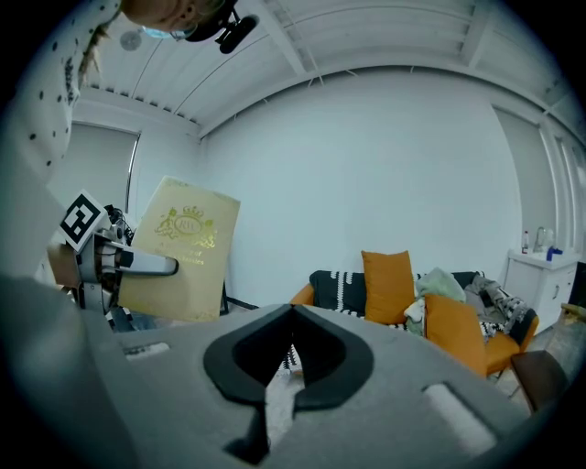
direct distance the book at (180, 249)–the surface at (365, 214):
1.12 m
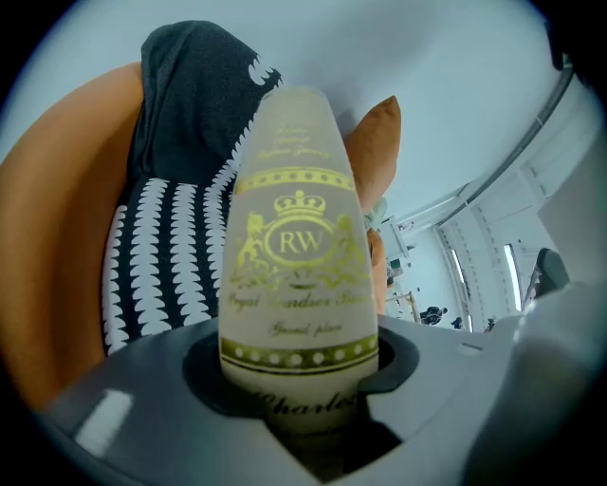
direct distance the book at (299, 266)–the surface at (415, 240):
5.63 m
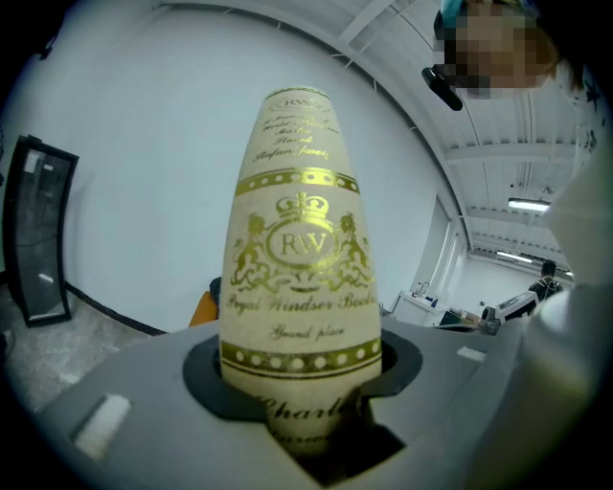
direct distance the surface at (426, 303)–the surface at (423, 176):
1.53 m
